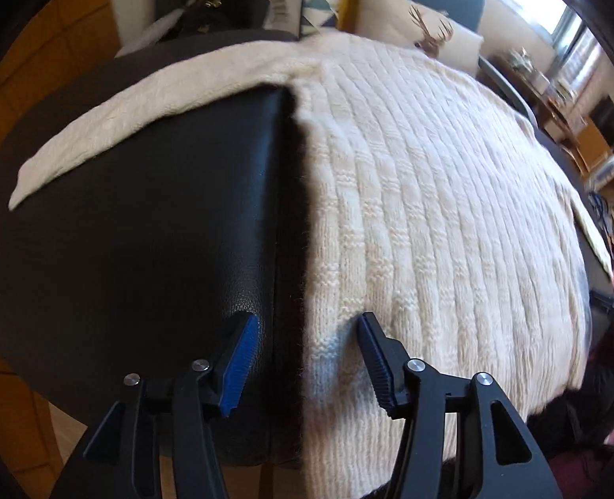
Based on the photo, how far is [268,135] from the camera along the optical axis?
175 mm

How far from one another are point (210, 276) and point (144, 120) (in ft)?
0.58

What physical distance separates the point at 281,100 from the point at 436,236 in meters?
0.17

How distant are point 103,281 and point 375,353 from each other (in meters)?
0.17

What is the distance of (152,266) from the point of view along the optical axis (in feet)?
0.43

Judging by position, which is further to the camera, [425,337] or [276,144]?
[276,144]

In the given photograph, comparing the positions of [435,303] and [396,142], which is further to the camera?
[396,142]

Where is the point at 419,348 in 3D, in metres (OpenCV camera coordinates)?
(0.063, 0.055, 0.117)

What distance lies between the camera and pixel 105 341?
108 mm

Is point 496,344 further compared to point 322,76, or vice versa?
point 322,76

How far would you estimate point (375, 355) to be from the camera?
0.09 m

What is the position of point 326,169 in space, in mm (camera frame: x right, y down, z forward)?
(13, -51, 149)

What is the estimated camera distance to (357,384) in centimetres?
11.1

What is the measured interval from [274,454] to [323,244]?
0.12 metres

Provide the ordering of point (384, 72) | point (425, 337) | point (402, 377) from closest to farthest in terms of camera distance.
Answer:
1. point (402, 377)
2. point (425, 337)
3. point (384, 72)

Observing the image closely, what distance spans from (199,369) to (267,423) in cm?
6.1

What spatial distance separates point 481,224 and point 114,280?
0.27 meters

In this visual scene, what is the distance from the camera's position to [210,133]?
0.18 meters

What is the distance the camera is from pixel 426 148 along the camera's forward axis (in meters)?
0.17

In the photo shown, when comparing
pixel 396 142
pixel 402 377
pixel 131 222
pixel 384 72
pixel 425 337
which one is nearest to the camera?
pixel 402 377

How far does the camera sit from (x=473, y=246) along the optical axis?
146 mm

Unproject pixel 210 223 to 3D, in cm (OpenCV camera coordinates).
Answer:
(-6.2, -1.7, 14.7)

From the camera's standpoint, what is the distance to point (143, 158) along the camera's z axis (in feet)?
0.53
